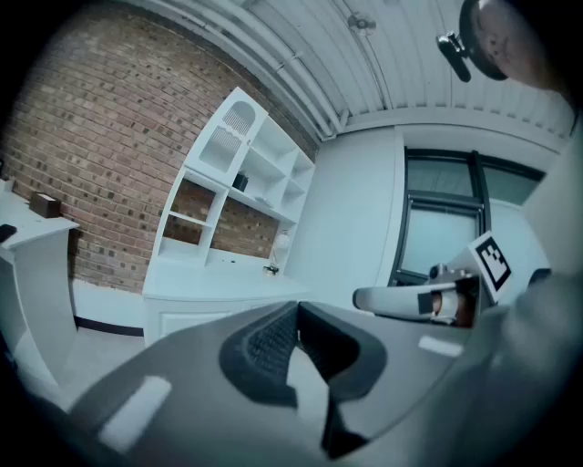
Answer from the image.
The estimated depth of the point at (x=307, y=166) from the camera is 138cm.
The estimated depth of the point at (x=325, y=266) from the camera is 131cm.
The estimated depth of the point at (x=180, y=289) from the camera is 41cm.
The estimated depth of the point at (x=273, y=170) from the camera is 107cm.
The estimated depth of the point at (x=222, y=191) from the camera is 80cm.
